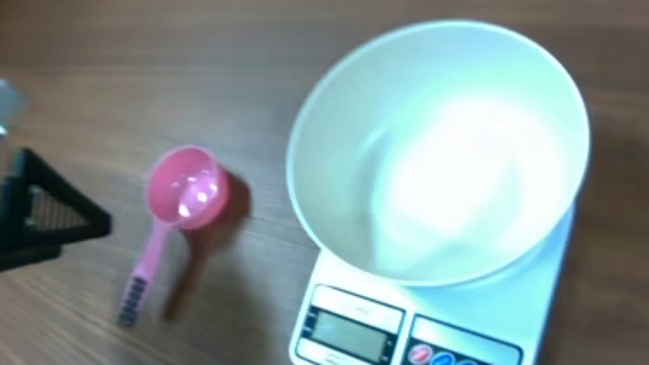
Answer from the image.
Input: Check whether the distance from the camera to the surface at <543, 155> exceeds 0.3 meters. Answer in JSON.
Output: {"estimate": true}
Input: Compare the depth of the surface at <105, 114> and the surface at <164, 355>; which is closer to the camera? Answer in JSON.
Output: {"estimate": "surface at <164, 355>"}
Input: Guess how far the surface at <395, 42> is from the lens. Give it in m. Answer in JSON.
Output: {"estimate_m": 0.366}
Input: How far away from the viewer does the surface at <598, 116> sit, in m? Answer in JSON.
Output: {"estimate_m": 0.409}
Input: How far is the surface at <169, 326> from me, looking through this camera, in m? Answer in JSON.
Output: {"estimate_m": 0.457}
